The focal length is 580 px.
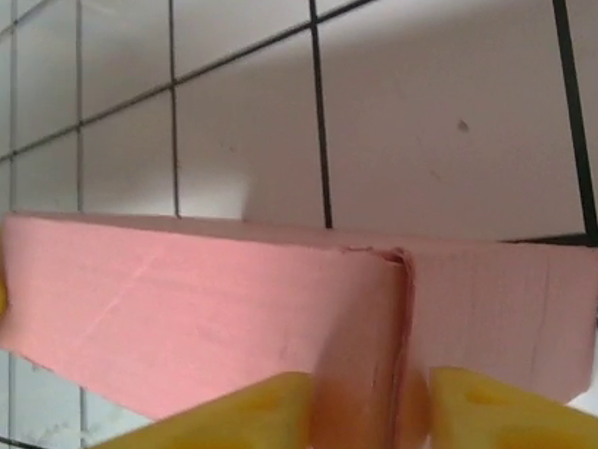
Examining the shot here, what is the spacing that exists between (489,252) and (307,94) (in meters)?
0.150

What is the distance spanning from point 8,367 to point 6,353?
0.010m

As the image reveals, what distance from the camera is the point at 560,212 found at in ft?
0.546

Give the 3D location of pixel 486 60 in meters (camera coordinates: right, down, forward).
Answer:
(0.062, -0.054, 0.183)

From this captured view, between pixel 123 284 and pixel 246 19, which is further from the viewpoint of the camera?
pixel 246 19

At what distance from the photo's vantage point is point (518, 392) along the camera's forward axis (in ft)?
0.257

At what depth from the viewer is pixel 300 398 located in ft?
0.266

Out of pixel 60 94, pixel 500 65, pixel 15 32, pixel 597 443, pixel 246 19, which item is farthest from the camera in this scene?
pixel 15 32

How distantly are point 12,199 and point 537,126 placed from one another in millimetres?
390

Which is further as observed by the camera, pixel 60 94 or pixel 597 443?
pixel 60 94

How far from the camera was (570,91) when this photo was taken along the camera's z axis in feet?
0.539

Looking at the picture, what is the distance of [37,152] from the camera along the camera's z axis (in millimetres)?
415

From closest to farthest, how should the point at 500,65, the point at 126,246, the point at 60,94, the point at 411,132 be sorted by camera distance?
the point at 126,246
the point at 500,65
the point at 411,132
the point at 60,94

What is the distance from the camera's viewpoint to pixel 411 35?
20.4 cm

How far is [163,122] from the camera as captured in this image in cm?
31.1

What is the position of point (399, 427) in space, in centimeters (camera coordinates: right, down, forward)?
(1.5, 3.0, 8.8)

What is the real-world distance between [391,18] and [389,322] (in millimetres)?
156

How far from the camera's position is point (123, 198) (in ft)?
1.102

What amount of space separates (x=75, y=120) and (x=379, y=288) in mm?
339

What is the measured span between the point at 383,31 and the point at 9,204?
0.339 metres

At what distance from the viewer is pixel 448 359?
9.7cm

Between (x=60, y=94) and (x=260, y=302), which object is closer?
(x=260, y=302)

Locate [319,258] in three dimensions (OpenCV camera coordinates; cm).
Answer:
(0.3, 0.5, 9.4)
